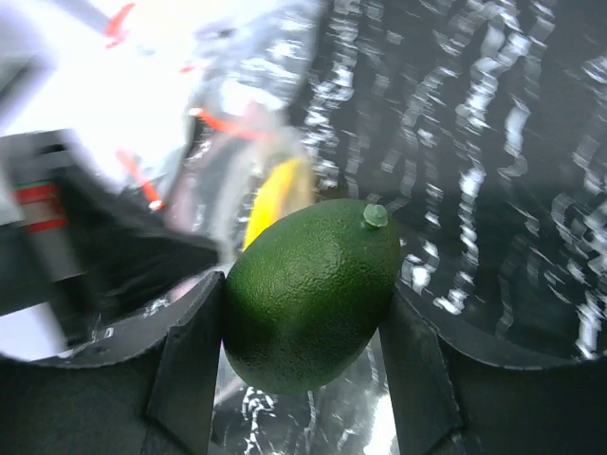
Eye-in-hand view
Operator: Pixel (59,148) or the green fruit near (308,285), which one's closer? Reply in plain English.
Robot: The green fruit near (308,285) is the nearer one.
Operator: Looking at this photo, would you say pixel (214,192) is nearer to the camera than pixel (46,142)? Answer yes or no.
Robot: no
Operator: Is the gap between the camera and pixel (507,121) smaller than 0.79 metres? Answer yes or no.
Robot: yes
